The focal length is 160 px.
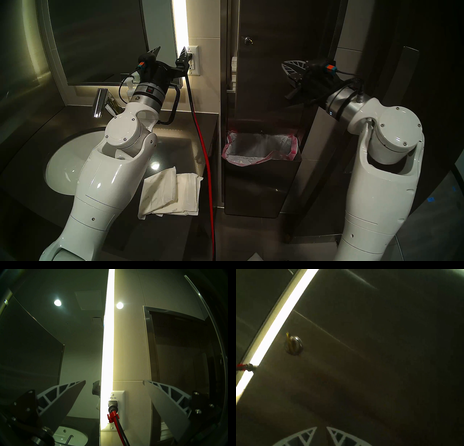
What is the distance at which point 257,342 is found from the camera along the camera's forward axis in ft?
1.366

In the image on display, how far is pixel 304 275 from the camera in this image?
0.465 metres

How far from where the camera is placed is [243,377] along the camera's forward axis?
425 millimetres

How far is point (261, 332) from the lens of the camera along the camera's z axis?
0.414 meters

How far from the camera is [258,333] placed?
40.8cm
